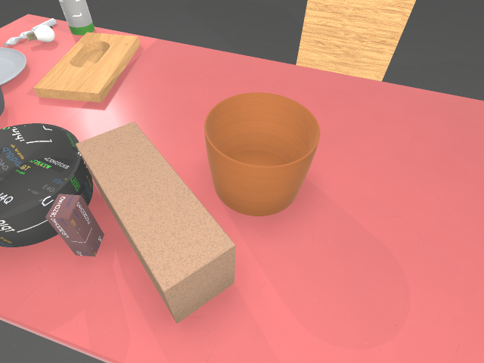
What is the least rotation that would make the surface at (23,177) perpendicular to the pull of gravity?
around 0 deg
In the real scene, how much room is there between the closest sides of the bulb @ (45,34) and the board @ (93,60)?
around 5.8 cm
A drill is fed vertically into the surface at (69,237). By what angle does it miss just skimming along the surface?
around 0 deg
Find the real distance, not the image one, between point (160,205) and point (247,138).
around 17.1 cm
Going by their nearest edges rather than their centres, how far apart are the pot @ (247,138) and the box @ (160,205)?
around 3.9 cm
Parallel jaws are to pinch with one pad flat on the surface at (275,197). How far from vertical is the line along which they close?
around 85 deg
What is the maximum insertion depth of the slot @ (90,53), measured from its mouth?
around 1.5 cm
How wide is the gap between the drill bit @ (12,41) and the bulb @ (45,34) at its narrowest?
around 2.1 cm
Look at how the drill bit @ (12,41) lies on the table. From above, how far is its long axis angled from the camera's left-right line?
around 67 deg
